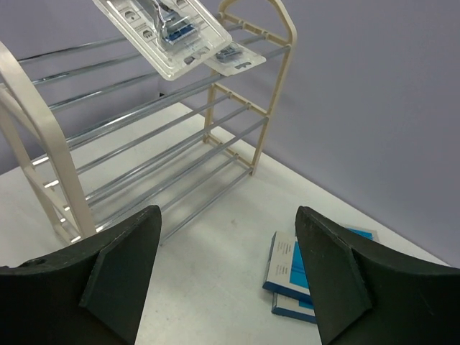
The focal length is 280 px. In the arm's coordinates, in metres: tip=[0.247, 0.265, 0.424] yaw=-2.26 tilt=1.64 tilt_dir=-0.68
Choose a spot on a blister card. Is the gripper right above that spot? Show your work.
Blister card: pixel (176, 34)
Where the gripper would land: below the picture
Error right in the picture ≈ -0.055 m
Error up in the picture ≈ 0.243 m
Picture right, in the arm's axes = (cos(yaw), sin(yaw)) = (cos(-2.26), sin(-2.26)) = (-0.636, -0.772)
Picture up, in the arm's axes = (-sin(yaw), cos(yaw)) = (0.772, -0.636)
Move = error right × picture right + error up × picture up = -0.055 × (-0.636, -0.772) + 0.243 × (0.772, -0.636) = (0.223, -0.112) m
Target = tip + move = (0.247, 0.265) + (0.223, -0.112) = (0.470, 0.153) m
Length of the move = √(0.223² + (-0.112)²) = 0.250 m
Lined up (within 0.02 m)? 0.250 ≥ 0.02, so no
